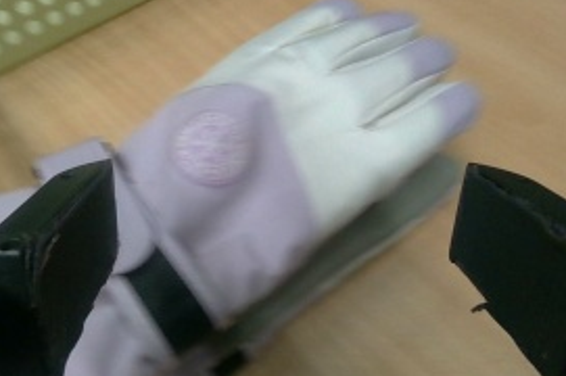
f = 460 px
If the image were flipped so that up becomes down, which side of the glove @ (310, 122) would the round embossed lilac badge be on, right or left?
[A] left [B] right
[A] left
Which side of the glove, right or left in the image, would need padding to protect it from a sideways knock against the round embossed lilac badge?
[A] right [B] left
[B] left
